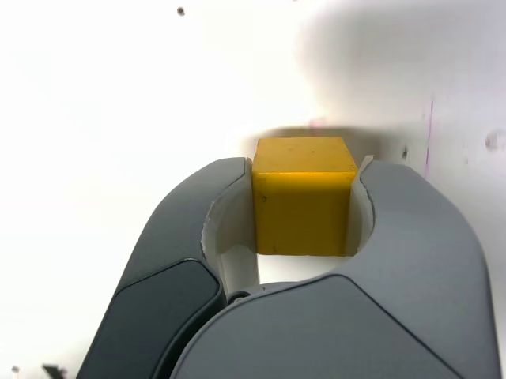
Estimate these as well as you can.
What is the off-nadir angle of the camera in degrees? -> 29
